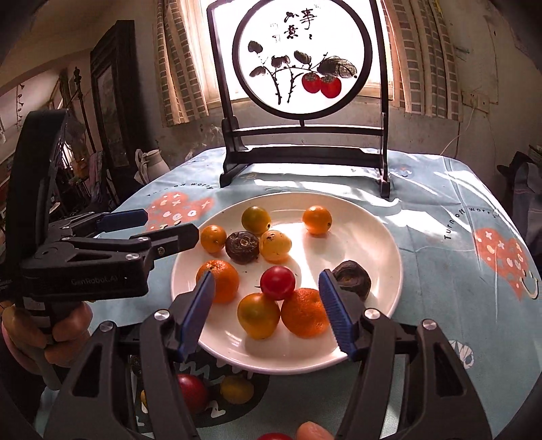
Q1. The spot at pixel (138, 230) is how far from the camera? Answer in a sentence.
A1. In camera coordinates, the spot at pixel (138, 230) has a depth of 34.0 centimeters.

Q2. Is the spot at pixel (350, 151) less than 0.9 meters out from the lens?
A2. yes

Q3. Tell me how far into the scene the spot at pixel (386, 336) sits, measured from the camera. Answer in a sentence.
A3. The spot at pixel (386, 336) appears at a camera distance of 6.0 centimeters.

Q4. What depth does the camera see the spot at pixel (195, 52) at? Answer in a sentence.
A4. The spot at pixel (195, 52) is at a depth of 83.6 centimeters.

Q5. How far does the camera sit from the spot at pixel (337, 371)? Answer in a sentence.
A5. The camera is separated from the spot at pixel (337, 371) by 13.4 centimeters.

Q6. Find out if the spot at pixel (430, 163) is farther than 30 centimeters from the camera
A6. yes

